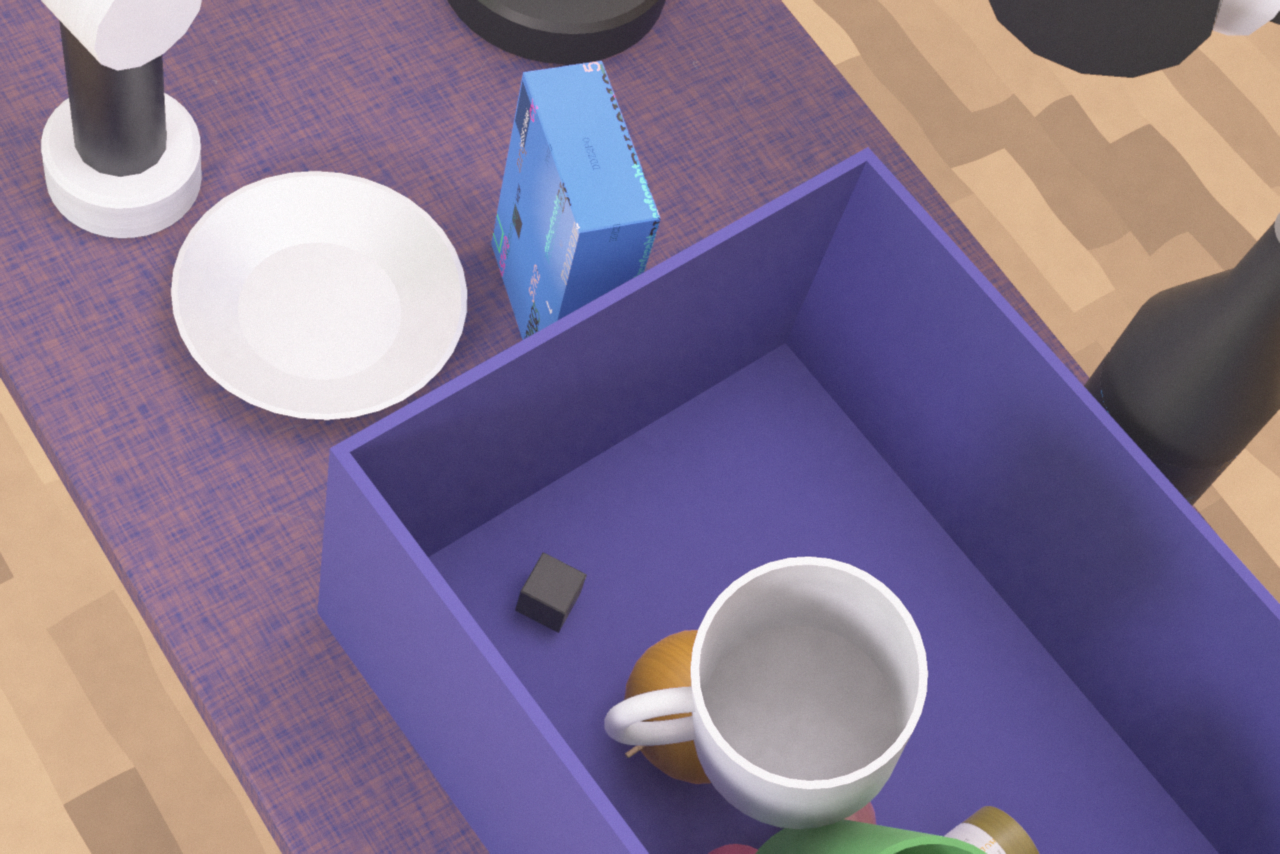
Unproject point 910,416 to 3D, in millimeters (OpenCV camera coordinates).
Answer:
(137, -5, 1028)

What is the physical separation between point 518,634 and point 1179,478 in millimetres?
322

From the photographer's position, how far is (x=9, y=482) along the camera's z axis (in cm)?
175.9

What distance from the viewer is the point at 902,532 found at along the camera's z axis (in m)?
1.050

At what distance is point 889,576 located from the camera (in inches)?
40.82

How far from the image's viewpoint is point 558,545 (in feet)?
3.326

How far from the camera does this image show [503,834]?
2.958ft

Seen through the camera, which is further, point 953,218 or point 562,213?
point 953,218

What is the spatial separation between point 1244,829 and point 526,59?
0.570 m

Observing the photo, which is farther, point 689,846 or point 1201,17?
point 689,846

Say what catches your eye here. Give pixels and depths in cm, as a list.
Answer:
- block (550,592): 97.4 cm
- mug (794,693): 88.4 cm

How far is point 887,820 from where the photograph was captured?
0.973 m

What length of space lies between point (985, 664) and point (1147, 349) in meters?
0.206

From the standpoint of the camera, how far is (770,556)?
3.382ft

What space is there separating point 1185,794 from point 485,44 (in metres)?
0.561

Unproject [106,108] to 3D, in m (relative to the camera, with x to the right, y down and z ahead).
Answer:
(-0.260, -0.155, 0.987)

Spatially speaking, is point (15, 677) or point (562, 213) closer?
point (562, 213)

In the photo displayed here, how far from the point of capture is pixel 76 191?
1.030 m
